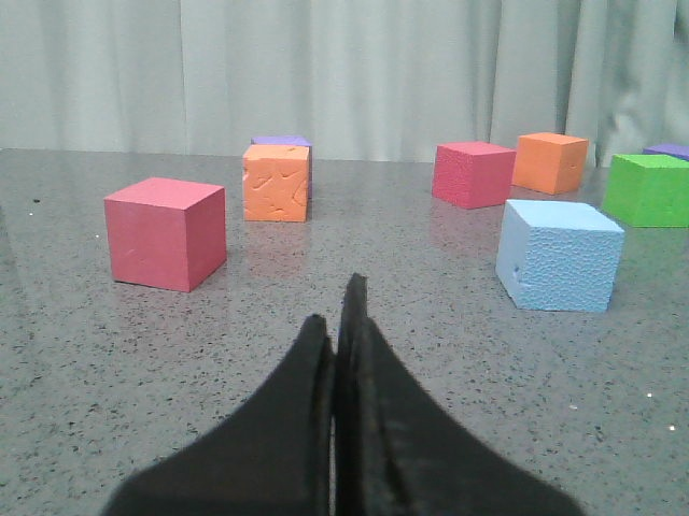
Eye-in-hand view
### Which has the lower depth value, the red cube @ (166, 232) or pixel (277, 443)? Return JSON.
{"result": "pixel (277, 443)"}

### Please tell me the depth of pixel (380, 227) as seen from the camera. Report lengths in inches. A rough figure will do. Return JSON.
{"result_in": 20}

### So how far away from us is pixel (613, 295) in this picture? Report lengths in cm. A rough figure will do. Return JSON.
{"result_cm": 38}

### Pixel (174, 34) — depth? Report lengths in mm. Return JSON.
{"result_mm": 721}

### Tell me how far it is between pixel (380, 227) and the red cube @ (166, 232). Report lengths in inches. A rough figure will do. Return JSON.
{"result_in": 9}

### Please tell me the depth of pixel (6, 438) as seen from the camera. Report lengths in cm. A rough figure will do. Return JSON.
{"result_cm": 23}

